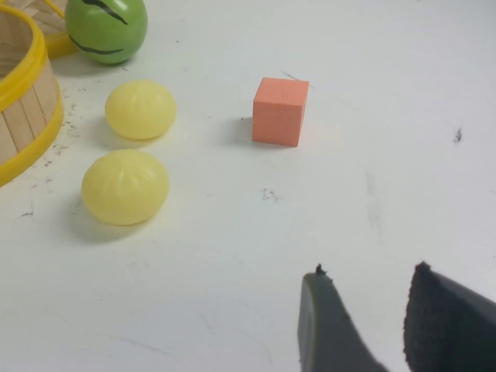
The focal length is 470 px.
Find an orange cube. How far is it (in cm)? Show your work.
Location: (279, 101)
Endpoints: (273, 143), (283, 79)
Apparent size = √((283 - 273)² + (143 - 79)²) = 65 px
Physical size ≈ 4.7 cm
Depth = focal length · physical size / apparent size = 470 · 4.7 / 65 = 34.0 cm
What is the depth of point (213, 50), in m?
0.450
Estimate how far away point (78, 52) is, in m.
0.458
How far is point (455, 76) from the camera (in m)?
0.402
